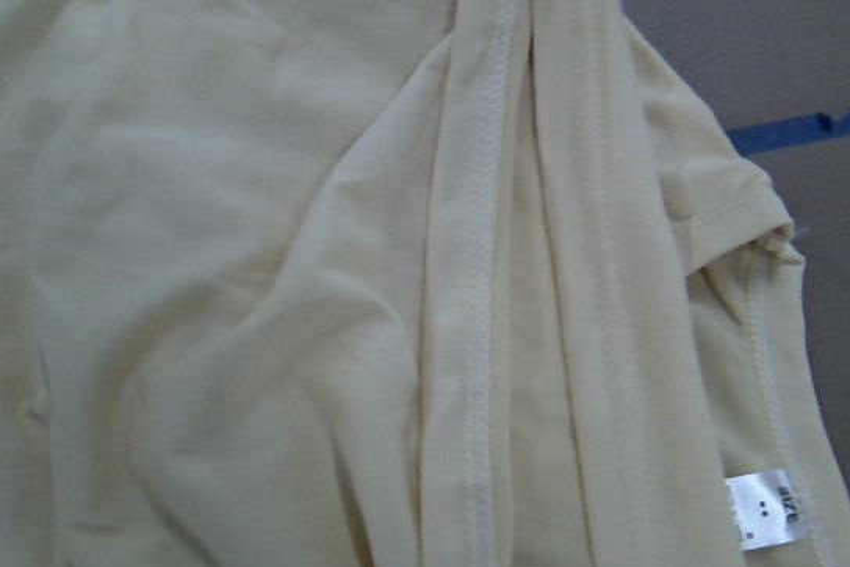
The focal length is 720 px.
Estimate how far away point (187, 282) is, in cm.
21.7
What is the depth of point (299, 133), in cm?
23.2
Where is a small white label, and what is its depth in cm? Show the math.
Location: (761, 497)
Edge pixels: (757, 473), (775, 544)
Apparent size = √((775 − 757)² + (544 − 473)²) = 73 px
Real size ≈ 2.0 cm
Distance from the camera = focal length × real size ÷ apparent size = 720 × 2.0 ÷ 73 = 19.7 cm
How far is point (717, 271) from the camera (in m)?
0.223
